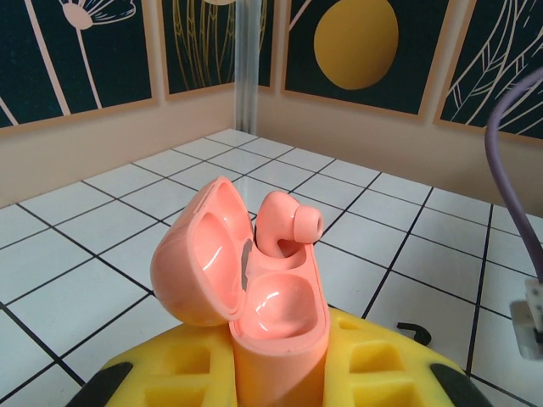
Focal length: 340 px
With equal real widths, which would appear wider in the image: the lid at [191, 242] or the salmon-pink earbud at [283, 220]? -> the lid
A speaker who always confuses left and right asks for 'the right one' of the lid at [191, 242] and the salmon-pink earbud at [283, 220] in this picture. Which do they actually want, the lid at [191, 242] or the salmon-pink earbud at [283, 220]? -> the lid
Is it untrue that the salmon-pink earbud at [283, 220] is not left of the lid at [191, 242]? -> no
